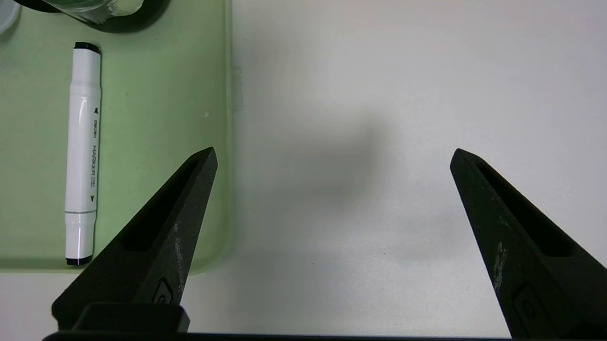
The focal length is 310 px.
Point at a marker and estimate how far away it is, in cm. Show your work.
Location: (85, 152)
Edge pixels: (78, 265), (87, 42)
Size in pixels = sqrt((87 - 78)^2 + (265 - 42)^2) = 223 px
True size ≈ 15.1 cm
Distance = focal length * true size / size in pixels = 310 * 15.1 / 223 = 21.0 cm
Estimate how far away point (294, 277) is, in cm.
21.1
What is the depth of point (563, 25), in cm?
20.5
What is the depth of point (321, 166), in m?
0.210
